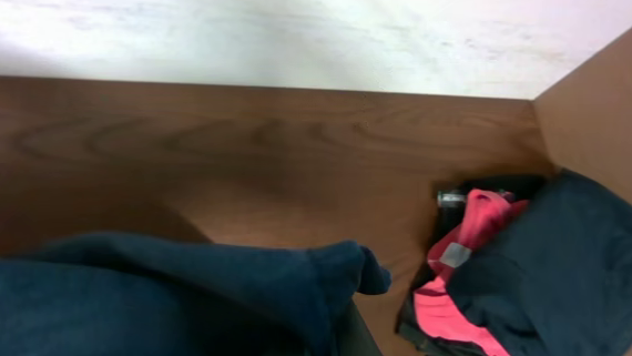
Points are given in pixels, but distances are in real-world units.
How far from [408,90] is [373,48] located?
0.15 meters

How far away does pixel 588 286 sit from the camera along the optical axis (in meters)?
0.45

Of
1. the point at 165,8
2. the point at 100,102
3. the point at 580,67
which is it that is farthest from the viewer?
the point at 580,67

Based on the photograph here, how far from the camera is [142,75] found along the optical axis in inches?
21.81

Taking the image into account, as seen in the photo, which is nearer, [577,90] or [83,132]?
[83,132]

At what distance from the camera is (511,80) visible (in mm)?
659

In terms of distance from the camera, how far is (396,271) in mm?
540

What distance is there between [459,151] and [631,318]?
0.33 metres

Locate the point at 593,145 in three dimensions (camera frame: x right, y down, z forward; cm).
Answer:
(46.9, -5.4, 60.0)

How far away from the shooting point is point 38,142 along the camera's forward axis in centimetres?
49.9

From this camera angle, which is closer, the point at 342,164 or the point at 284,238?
the point at 284,238

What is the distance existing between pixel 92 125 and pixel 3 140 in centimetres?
10.9

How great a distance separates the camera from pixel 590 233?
47.6cm

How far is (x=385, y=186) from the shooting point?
58.9cm

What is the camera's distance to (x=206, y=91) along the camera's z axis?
1.914 ft

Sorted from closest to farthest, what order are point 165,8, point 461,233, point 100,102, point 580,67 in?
point 165,8
point 461,233
point 100,102
point 580,67

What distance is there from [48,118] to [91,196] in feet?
0.46

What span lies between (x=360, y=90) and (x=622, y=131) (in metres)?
0.42

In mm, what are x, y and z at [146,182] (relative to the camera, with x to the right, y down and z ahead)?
(-240, 6, 510)

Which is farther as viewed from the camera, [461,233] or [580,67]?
[580,67]

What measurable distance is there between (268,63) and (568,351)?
53.9cm

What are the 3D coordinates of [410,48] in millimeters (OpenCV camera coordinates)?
(145, -198, 551)

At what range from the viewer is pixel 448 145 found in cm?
64.7
